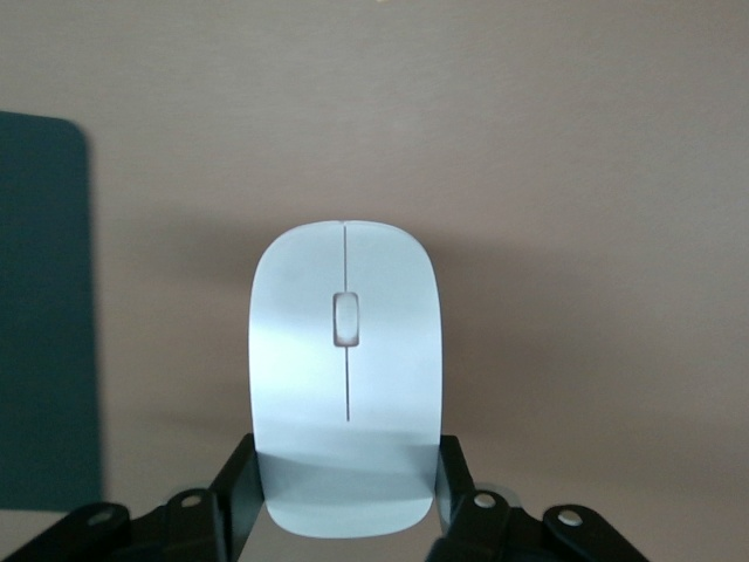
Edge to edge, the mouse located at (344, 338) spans 57 millimeters.
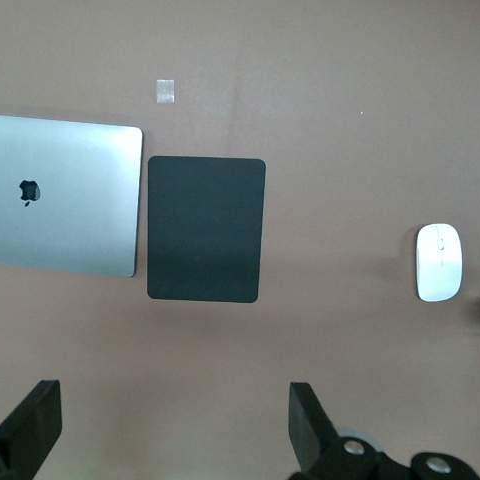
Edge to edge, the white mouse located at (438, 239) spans 60 millimeters.
